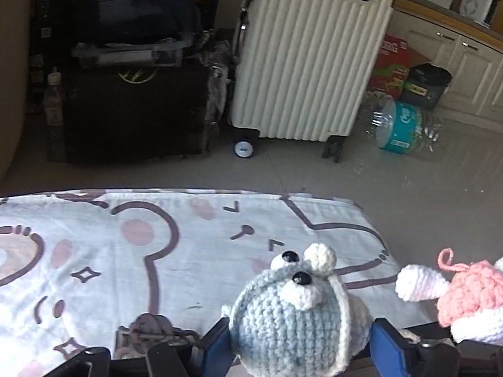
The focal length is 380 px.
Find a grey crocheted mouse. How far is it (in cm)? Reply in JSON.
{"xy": [298, 327], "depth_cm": 13.3}
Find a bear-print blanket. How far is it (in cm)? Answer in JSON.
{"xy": [15, 284], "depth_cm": 33.9}
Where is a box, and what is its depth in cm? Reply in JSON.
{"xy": [390, 73], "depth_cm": 123.5}
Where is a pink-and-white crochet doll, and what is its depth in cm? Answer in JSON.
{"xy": [476, 304], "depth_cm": 19.2}
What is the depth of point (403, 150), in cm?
119.7
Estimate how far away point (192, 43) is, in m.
0.793
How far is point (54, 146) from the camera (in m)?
0.728
